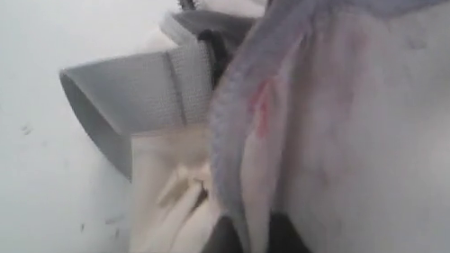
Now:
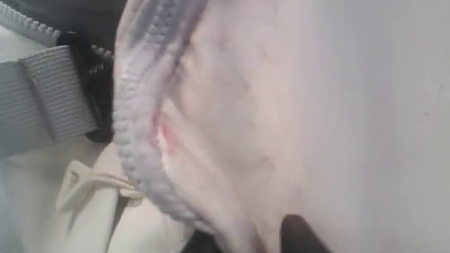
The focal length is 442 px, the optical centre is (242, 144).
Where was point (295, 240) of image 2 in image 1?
on the gripper
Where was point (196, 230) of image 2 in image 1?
on the gripper
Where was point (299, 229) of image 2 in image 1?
on the gripper
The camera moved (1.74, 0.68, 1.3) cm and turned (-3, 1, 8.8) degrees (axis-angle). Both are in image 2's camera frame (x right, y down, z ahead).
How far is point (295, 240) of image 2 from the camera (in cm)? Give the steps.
Same point in image 1: it moves with the camera, so can't triangulate
Depth: about 10.3 cm
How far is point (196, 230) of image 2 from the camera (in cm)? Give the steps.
Same point in image 1: it moves with the camera, so can't triangulate
Depth: about 11.0 cm
